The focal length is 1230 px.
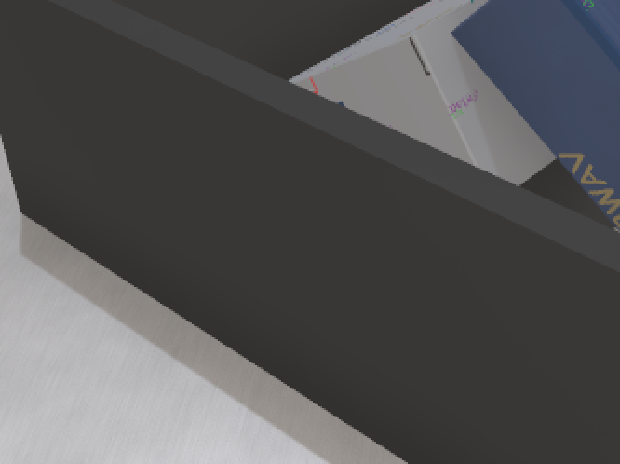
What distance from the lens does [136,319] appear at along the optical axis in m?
0.481

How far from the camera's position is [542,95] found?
41.5 centimetres

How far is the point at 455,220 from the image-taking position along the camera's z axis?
1.092 ft

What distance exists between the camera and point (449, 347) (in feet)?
1.190

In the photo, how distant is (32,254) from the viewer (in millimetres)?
519

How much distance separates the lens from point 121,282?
500mm

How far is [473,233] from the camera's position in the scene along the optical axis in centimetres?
33.0

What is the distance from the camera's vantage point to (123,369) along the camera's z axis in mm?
458
